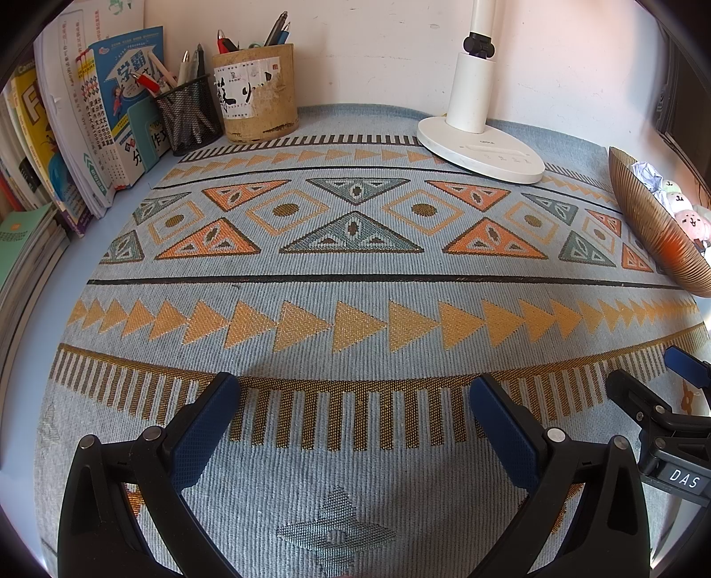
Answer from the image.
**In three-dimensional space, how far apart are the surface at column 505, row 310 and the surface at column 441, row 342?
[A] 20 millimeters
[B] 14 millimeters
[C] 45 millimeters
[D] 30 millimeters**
C

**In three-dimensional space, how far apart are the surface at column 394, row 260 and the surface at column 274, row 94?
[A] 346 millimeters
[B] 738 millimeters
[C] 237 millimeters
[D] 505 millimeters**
C

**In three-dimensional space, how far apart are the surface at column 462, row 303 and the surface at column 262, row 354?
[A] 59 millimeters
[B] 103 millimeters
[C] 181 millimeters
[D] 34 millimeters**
B

